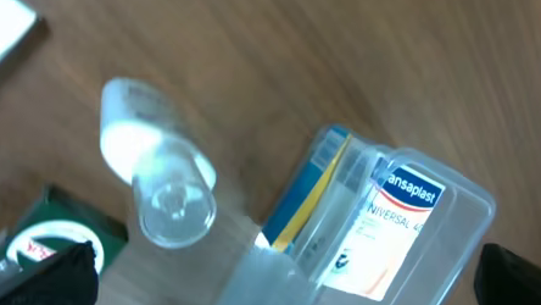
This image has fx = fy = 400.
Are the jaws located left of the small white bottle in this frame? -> No.
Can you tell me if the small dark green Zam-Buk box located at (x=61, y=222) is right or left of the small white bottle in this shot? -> Left.
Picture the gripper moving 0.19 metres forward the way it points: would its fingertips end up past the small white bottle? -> Yes.
